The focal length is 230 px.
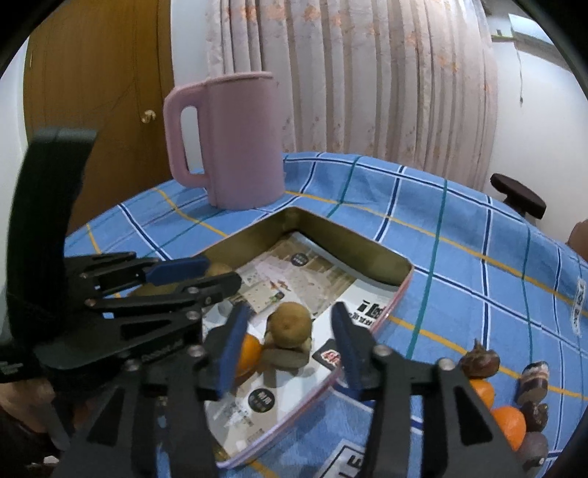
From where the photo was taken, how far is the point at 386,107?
95.4cm

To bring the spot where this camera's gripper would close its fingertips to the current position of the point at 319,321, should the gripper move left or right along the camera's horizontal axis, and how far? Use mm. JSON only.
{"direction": "right", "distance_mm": 26}

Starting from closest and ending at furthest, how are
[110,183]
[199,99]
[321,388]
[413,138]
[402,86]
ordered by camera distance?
[321,388], [199,99], [110,183], [402,86], [413,138]

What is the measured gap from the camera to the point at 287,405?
0.127m

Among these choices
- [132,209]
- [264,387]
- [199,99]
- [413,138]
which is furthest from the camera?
[413,138]

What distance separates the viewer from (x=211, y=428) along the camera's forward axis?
0.367ft

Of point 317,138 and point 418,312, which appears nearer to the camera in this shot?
point 418,312

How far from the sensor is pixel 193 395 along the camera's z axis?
0.054 m

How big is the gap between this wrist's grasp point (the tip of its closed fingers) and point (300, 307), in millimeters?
9

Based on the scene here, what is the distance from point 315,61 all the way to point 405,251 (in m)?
0.934

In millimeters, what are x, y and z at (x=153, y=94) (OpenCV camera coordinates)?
(-571, -673, 655)

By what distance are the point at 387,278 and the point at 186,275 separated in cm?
17.6

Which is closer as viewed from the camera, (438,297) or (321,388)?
(321,388)

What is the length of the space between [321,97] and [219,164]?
778mm

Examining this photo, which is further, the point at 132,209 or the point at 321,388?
the point at 132,209

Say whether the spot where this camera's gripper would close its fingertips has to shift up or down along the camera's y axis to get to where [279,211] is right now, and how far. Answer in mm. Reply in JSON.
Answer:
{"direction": "up", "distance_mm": 80}

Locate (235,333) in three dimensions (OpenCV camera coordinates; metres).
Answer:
(-0.023, 0.037, 0.095)

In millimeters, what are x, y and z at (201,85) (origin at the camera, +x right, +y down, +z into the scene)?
(-119, -231, 233)

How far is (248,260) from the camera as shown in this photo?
243mm

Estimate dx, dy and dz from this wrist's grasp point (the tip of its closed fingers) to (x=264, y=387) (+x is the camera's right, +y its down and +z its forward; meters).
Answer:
(-0.018, 0.060, 0.010)

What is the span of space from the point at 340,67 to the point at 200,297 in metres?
1.157

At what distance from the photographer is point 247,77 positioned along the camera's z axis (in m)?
0.232

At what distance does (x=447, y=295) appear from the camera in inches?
7.40

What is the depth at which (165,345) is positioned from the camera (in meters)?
0.080

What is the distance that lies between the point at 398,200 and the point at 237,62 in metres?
0.815

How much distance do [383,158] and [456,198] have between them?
105.8cm

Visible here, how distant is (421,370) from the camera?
0.216ft
